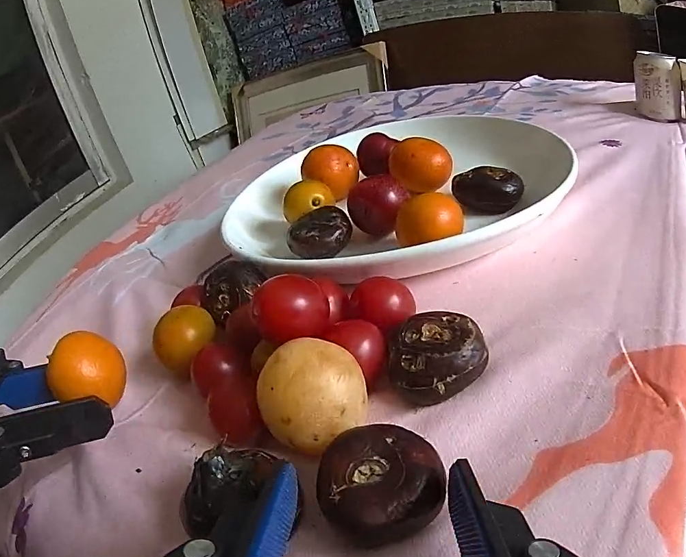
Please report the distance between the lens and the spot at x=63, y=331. 32.6 cm.
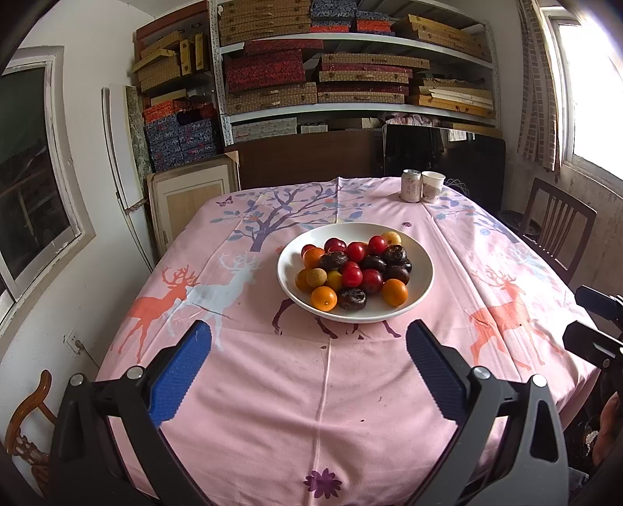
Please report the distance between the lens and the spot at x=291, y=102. 116.8 cm.
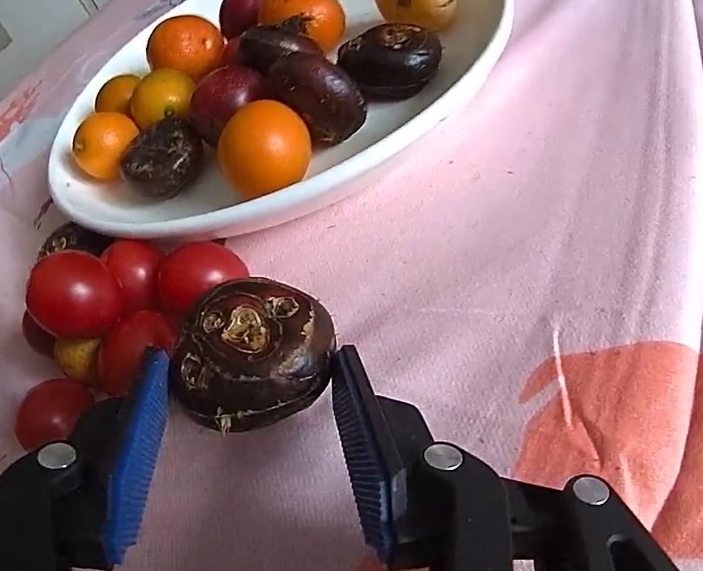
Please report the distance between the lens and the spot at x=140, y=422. 9.1 cm.
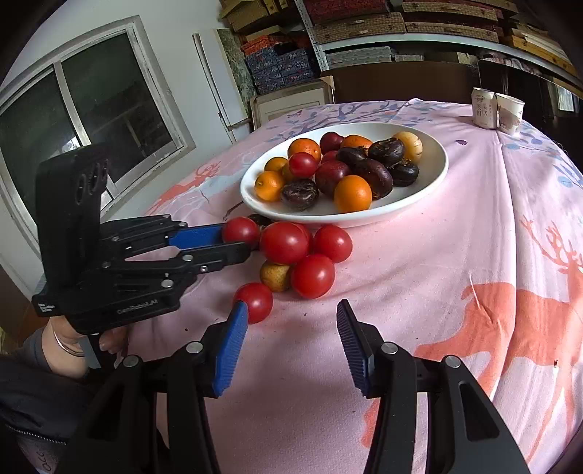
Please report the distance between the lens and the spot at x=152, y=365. 6.8 cm.
